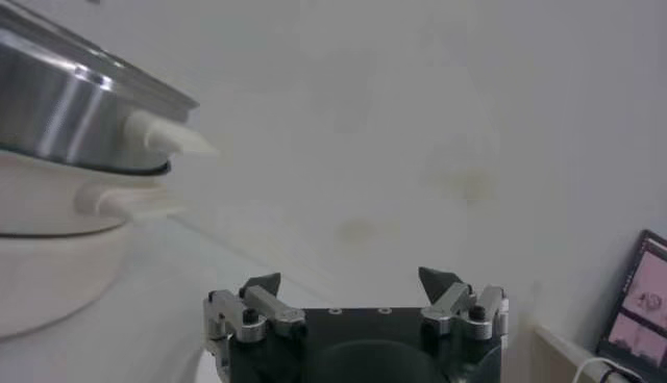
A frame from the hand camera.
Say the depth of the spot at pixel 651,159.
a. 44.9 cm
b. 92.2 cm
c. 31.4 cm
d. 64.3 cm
d
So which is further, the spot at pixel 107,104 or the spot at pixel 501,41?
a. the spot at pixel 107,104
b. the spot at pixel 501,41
b
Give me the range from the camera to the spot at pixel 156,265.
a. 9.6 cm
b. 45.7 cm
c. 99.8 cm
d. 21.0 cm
b
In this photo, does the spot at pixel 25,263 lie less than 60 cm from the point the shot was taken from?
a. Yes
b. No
a
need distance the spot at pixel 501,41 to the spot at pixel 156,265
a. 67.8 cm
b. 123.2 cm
a
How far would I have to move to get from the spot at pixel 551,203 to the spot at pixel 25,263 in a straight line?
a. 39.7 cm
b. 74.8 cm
b
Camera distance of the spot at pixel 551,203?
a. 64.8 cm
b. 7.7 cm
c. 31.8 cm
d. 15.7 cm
a
